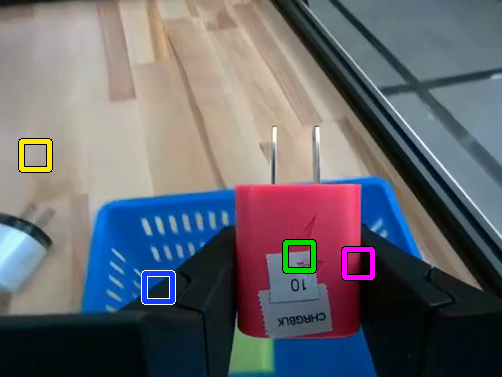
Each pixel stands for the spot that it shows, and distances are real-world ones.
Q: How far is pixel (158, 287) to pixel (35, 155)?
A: About 24.9 cm apart.
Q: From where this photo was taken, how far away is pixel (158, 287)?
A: Pixel (158, 287) sits about 6.9 cm away.
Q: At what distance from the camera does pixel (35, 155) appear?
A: Looks like 26.6 cm.
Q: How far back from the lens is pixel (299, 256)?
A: Its depth is about 8.4 cm.
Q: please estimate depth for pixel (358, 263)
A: Close to 8.6 cm.
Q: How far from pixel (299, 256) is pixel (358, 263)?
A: That's roughly 1.6 cm.
